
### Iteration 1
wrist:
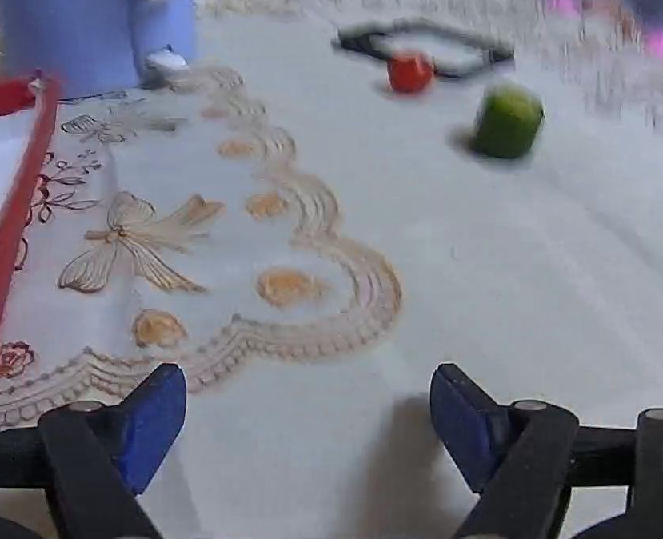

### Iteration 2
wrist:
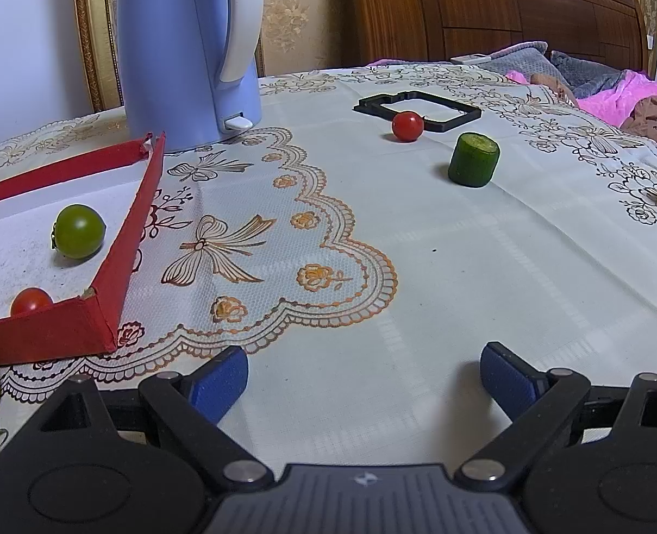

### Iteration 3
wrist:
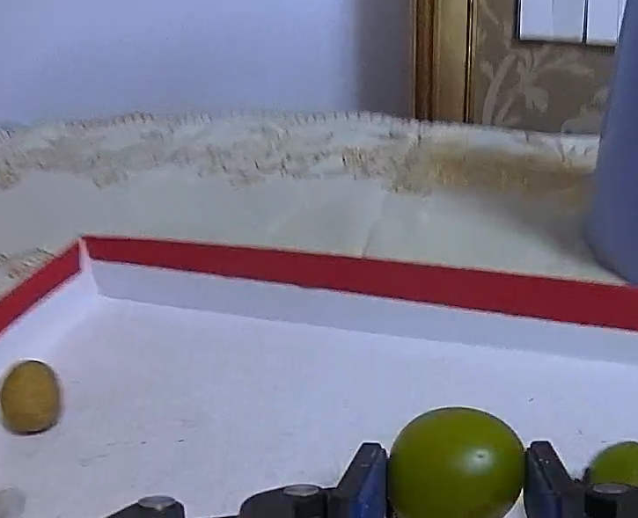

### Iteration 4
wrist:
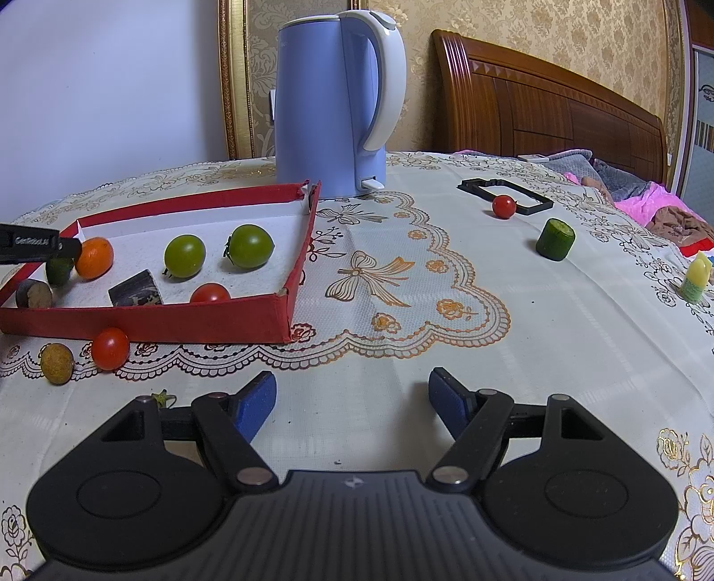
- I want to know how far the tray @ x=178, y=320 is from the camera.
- Roughly 17.0 centimeters from the viewpoint.
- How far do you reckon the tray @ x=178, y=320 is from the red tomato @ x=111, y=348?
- It comes to 4.9 centimeters.
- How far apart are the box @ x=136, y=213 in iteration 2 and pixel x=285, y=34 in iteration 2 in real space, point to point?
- About 86.8 centimeters apart.
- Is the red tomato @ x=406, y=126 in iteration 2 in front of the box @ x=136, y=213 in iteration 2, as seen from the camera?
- no
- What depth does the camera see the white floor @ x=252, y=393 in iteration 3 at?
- About 25.5 centimeters.
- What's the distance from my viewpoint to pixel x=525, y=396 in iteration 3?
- Roughly 23.6 centimeters.
